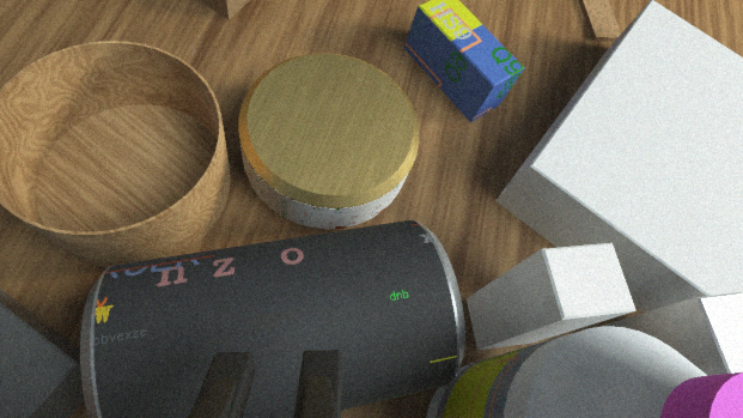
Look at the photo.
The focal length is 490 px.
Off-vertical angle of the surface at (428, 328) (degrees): 65
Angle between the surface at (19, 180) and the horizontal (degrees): 89
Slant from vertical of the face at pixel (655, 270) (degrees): 0
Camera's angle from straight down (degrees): 25
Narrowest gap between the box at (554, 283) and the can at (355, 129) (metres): 0.06
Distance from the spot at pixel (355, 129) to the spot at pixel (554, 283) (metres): 0.11
